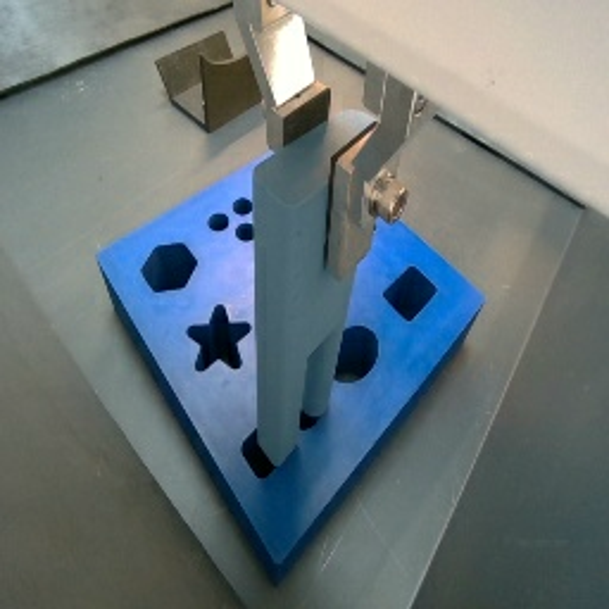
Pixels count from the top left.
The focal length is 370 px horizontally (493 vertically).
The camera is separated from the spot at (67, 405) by 25.7 cm.
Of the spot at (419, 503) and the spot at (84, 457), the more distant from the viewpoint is the spot at (419, 503).
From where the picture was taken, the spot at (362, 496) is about 27.0 cm away.
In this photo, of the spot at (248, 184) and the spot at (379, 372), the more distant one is the spot at (248, 184).
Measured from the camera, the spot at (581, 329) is 27.9 cm away.
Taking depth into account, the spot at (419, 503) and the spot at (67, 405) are 25.5 cm apart.
